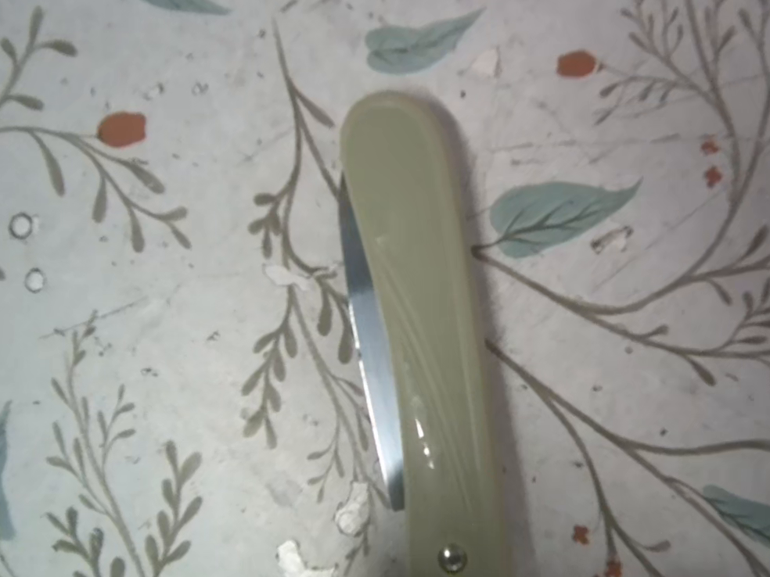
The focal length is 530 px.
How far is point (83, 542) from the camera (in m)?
0.120
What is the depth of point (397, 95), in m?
0.114
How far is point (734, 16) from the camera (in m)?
0.114
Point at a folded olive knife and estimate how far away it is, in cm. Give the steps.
Position in the image: (426, 348)
Edge pixels: (360, 361), (485, 344)
Apparent size = sqrt((485 - 360)^2 + (361 - 344)^2) = 126 px
Actual size: about 2.7 cm
Depth = focal length * actual size / apparent size = 530 * 2.7 / 126 = 11.4 cm
